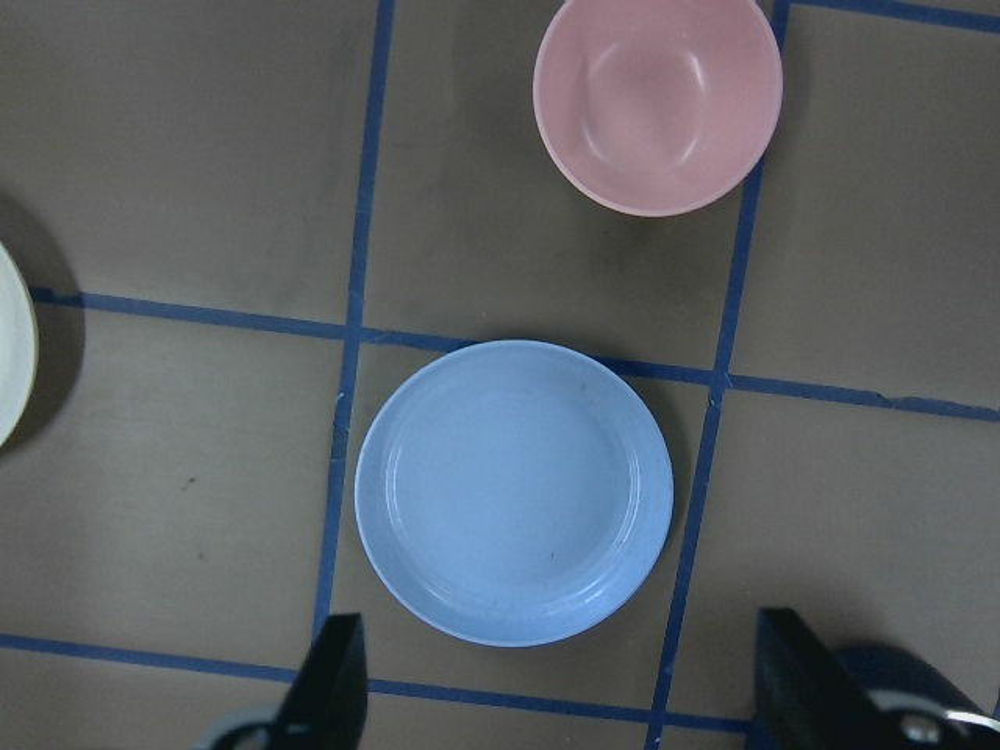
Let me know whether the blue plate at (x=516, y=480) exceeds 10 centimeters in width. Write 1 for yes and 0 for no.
1
